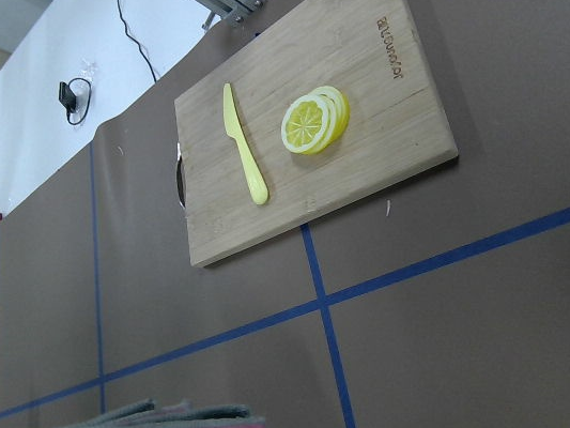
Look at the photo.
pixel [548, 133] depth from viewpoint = 37.2 centimetres.
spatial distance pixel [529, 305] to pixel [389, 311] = 11.0 centimetres.
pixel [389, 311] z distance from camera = 42.8 centimetres.
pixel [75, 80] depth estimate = 116.0 centimetres.
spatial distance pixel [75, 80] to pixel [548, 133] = 108.3 centimetres.
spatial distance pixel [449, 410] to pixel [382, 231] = 15.2 centimetres.
